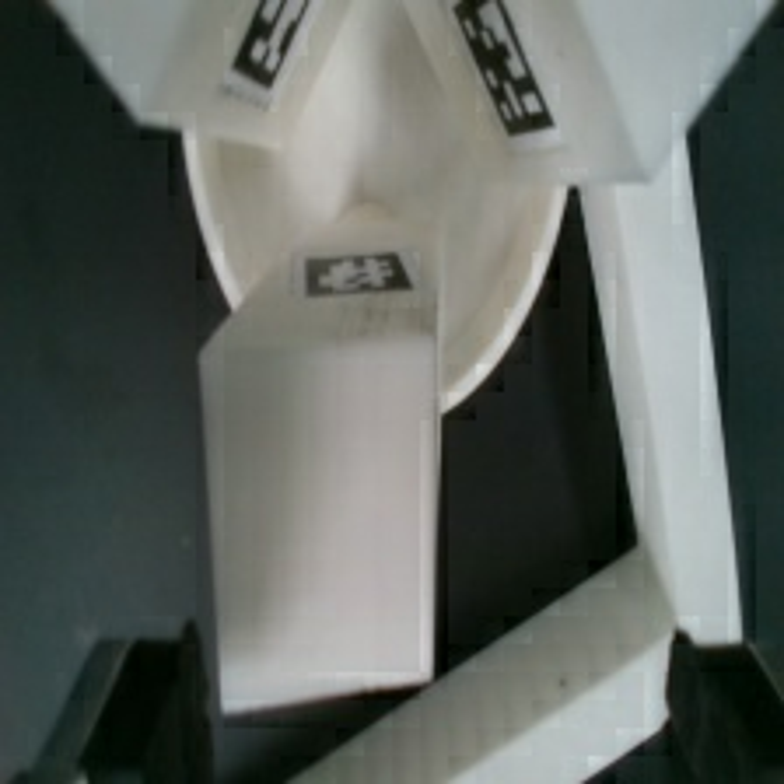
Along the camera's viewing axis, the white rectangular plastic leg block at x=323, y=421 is 8.4 centimeters out.
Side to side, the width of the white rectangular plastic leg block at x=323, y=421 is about 3.4 centimeters.
